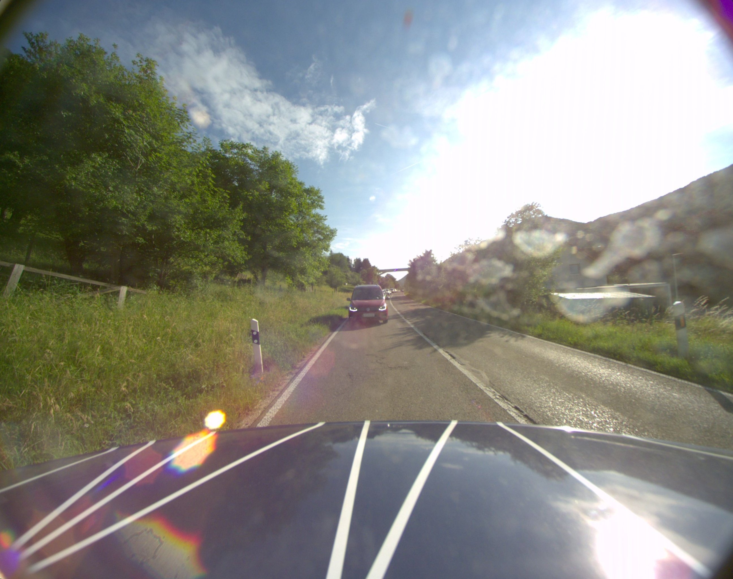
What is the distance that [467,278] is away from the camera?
19.4 metres

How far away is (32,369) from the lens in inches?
137

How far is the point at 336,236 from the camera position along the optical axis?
22.3 metres

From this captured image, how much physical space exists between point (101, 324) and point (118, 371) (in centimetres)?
230

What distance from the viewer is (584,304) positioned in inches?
416

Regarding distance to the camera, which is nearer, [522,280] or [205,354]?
[205,354]

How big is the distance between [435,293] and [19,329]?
3126 centimetres

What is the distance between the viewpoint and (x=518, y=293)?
14.0 m

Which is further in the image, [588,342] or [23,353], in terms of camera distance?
[588,342]

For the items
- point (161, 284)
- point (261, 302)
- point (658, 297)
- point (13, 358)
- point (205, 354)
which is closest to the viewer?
point (13, 358)

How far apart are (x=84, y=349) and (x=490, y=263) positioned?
15.4m

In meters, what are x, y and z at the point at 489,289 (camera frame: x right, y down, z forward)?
(6.57, -0.15, 13.97)

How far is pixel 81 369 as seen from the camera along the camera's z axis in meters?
3.67

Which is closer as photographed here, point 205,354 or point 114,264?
point 205,354

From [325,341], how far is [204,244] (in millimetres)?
5825

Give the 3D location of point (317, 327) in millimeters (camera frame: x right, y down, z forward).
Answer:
(-2021, 1400, 10383)

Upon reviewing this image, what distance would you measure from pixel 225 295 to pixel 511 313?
1283 centimetres

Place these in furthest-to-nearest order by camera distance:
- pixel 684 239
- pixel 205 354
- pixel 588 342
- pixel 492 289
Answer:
pixel 684 239
pixel 492 289
pixel 588 342
pixel 205 354

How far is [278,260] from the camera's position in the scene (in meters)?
18.2

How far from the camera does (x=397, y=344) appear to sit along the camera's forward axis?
7.66 m

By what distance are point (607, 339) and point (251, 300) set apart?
41.6 ft

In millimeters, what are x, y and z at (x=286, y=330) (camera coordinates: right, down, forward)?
(-2684, 1259, 8420)

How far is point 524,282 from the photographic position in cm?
1286
